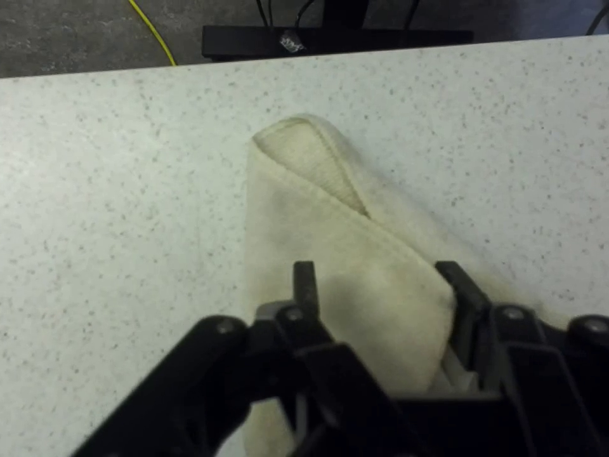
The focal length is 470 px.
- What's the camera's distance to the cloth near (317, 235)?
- Its depth is about 0.179 metres.
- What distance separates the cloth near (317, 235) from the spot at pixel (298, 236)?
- 0.008 metres or so.
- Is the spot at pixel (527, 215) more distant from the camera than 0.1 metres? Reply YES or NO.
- YES
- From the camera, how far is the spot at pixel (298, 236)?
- 0.182 metres, roughly.
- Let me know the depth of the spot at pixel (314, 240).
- The camera is 0.180 metres from the spot at pixel (314, 240).
